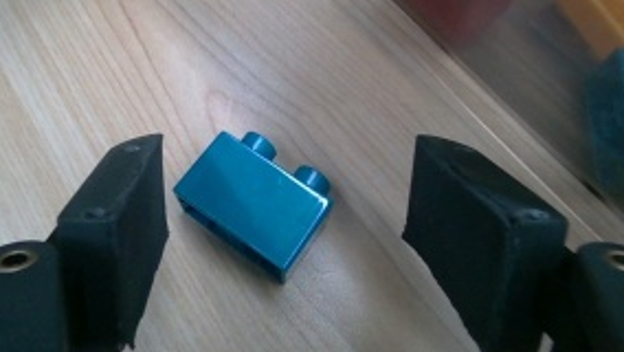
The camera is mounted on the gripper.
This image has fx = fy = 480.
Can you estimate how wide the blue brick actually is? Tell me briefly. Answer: Something like 0.020 metres.
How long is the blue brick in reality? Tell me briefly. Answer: About 0.031 metres.
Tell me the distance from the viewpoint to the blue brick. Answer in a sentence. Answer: It's roughly 0.106 metres from the lens.
